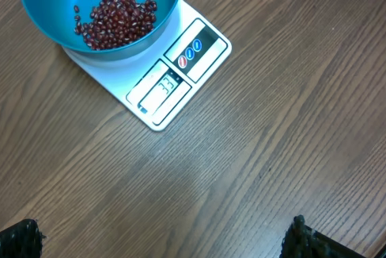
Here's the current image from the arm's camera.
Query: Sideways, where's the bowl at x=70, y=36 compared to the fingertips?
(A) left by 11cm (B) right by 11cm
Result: A
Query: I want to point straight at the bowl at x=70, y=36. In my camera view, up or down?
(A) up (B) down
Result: A
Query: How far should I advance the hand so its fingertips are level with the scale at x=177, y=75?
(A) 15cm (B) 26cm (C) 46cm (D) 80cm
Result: B
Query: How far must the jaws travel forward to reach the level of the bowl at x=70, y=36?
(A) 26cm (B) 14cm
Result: A
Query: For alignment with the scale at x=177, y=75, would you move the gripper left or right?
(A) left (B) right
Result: B
